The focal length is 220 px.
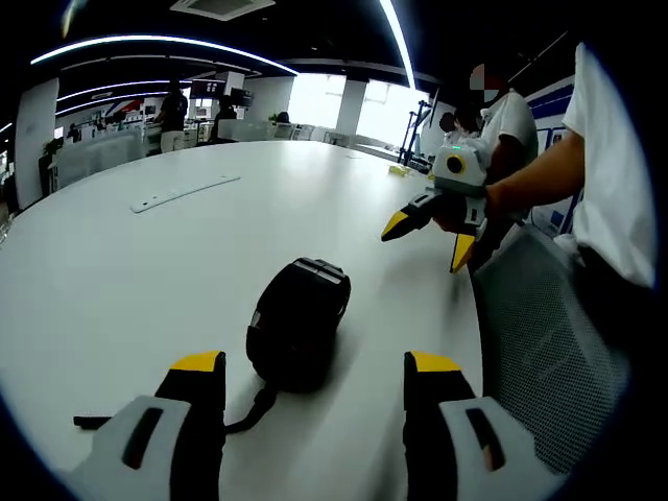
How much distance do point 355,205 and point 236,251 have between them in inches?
12.59

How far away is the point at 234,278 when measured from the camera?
0.225m

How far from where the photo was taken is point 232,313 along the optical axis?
0.610 feet

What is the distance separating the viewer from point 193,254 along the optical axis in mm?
240

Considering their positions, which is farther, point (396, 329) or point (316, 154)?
point (316, 154)

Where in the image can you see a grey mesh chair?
(544,344)

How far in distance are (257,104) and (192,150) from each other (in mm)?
6321

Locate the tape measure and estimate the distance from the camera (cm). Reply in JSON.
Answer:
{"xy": [297, 321], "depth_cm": 11.4}

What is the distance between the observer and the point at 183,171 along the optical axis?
1.676 ft

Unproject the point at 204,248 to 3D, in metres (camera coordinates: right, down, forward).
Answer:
(-0.158, -0.008, 0.254)

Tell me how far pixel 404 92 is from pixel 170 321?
6.028 metres

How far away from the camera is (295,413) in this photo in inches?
4.90

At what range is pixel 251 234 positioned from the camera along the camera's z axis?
304 mm

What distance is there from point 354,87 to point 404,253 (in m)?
6.052

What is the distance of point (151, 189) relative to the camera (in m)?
0.377

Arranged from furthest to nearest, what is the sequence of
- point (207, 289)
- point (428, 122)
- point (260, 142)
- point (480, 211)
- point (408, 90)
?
1. point (408, 90)
2. point (428, 122)
3. point (260, 142)
4. point (480, 211)
5. point (207, 289)

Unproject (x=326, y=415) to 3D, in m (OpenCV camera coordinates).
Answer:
(0.000, 0.115, 0.127)

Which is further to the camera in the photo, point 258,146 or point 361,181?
point 258,146

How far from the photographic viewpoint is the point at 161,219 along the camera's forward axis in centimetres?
28.8
